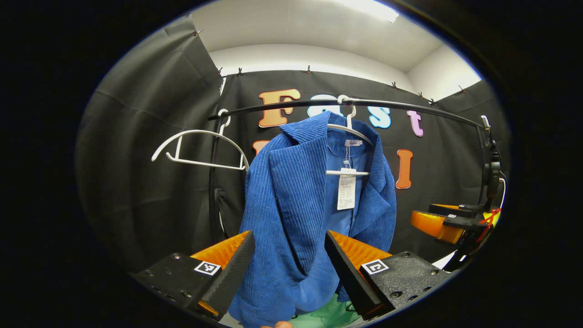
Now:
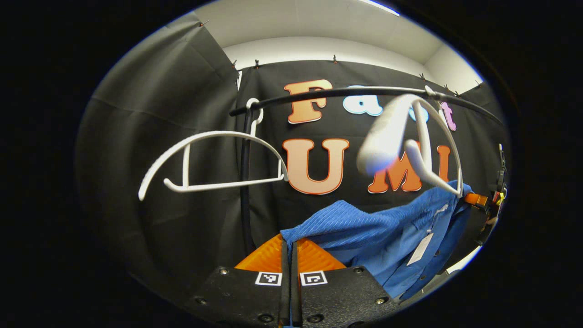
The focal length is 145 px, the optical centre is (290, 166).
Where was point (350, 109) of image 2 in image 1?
[313, 115]
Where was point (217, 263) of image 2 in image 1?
[192, 247]
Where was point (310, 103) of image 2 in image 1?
[279, 110]
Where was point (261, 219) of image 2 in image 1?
[233, 211]
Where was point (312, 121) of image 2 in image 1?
[279, 126]
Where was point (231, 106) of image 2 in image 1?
[213, 109]
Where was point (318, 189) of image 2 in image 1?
hidden
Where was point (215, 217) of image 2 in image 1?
[192, 204]
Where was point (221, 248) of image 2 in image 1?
[196, 232]
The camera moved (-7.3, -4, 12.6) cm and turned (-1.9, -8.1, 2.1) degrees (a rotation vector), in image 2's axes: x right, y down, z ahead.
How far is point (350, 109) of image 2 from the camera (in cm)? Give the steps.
Match in image 1: (313, 115)
Lens distortion: too large to triangulate
Depth ≈ 66.5 cm
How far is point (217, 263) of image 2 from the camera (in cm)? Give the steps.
Match in image 1: (192, 247)
Lens distortion: too large to triangulate
Depth ≈ 46.4 cm
